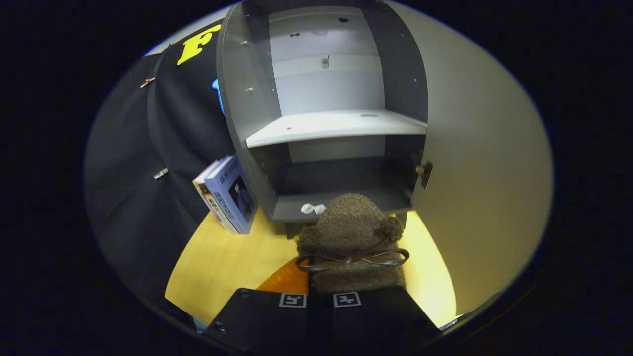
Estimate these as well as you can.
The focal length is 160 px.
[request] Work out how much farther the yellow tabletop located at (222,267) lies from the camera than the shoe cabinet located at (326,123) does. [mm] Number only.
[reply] 70
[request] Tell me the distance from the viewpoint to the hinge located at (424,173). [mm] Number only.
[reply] 257
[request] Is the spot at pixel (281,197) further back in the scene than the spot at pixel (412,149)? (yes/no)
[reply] yes
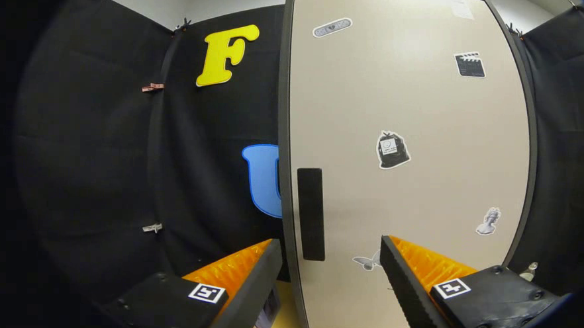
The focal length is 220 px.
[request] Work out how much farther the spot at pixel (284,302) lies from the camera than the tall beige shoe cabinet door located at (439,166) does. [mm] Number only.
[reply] 357
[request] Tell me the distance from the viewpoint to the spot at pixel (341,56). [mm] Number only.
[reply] 289
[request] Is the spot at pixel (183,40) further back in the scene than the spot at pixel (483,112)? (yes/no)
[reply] yes
